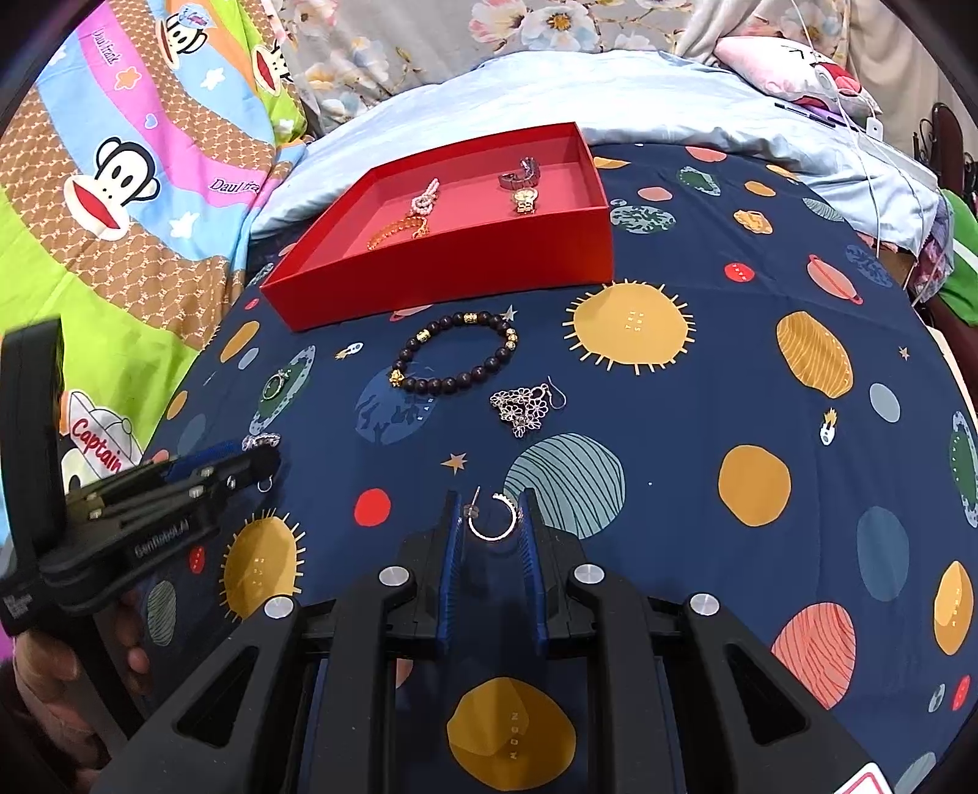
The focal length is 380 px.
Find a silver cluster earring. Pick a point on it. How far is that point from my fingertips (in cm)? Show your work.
Where the fingertips would meet: pixel (494, 515), depth: about 12.9 cm
Silver cluster earring: pixel (524, 406), depth: about 17.6 cm
Forward = object depth - fingertip depth = 17.6 - 12.9 = 4.7 cm
Right of the fingertips: about 1.4 cm
Down from the fingertips: about -3.9 cm
Straight-line distance = sqrt(forward^2 + right^2 + down^2) = sqrt(4.7^2 + 1.4^2 + (-3.9)^2) = 6.3 cm
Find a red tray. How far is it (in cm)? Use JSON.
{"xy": [480, 249], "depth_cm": 19.7}
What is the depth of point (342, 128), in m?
0.746
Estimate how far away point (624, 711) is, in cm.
4.0
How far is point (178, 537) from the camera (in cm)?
9.6
